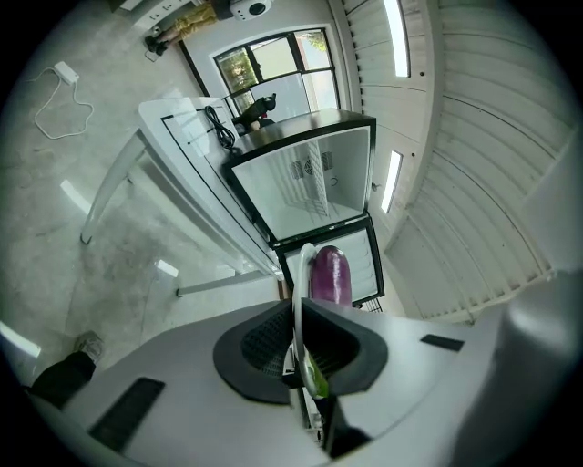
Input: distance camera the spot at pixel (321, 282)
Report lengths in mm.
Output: About 144 millimeters
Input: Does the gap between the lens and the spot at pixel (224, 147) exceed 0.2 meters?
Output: Yes
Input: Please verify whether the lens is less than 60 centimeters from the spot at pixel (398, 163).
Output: No
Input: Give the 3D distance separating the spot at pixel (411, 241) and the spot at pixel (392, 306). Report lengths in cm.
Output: About 170.0 centimeters
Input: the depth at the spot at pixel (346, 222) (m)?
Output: About 0.592 meters
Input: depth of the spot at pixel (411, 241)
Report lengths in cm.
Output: About 226.2 centimeters
